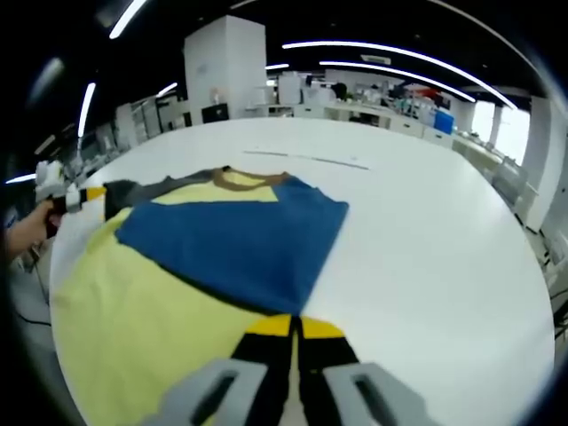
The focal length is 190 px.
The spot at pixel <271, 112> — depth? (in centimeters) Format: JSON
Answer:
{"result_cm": 253.9}
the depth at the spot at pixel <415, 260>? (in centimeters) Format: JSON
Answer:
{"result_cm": 15.7}
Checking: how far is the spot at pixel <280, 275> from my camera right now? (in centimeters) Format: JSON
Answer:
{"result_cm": 14.1}
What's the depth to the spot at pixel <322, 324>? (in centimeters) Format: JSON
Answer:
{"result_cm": 9.4}
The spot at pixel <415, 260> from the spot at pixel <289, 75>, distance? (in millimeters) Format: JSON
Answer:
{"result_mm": 2486}
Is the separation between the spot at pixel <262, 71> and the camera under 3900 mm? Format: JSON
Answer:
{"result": true}
